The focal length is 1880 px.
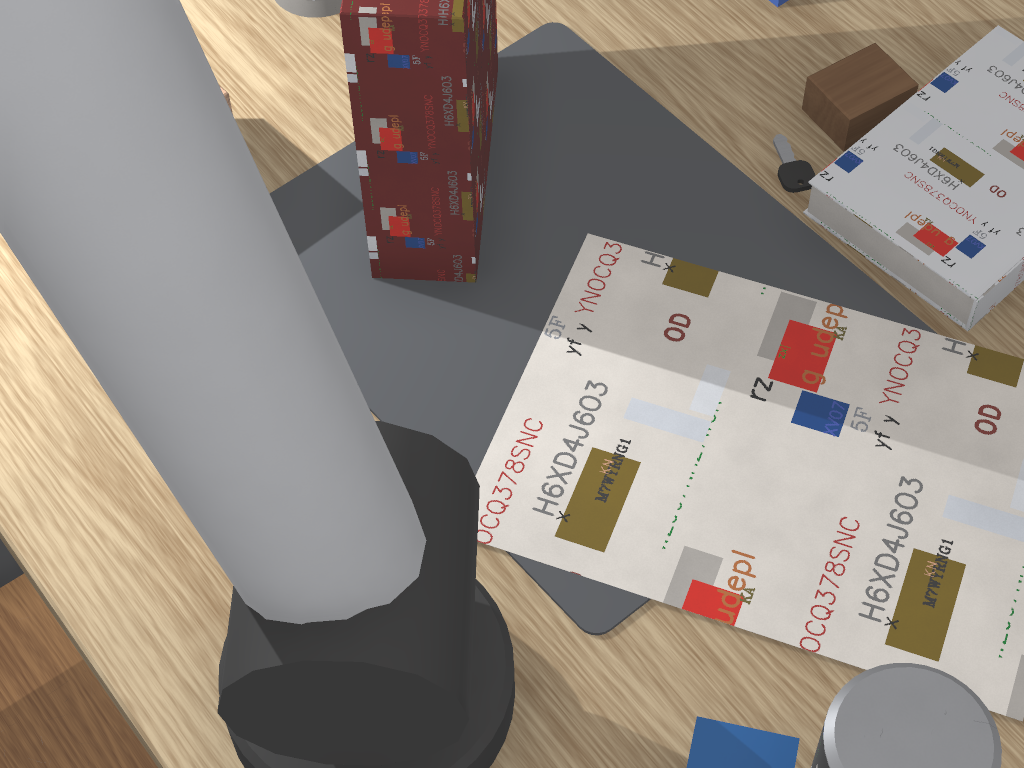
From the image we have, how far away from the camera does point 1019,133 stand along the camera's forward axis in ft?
3.550

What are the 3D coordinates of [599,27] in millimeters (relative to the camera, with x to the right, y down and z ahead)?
(55, -222, 1173)

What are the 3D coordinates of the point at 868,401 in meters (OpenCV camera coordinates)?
(0.191, 0.009, 1.009)

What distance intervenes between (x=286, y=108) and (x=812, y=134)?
1.038ft

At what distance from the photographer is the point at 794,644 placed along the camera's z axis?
928 mm

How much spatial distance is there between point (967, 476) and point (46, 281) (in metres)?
0.553

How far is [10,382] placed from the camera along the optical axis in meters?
1.027

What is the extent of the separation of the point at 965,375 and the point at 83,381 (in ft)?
1.571

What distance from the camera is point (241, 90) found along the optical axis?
45.17 inches

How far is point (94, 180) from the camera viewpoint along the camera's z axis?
544mm

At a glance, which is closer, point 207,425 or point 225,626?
point 207,425

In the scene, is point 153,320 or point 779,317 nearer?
point 153,320

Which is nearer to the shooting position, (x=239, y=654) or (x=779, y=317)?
(x=239, y=654)

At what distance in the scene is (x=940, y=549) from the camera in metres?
0.957

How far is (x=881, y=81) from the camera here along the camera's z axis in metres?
1.103

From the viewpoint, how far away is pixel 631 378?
101.9 centimetres

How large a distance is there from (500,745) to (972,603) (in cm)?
24.8
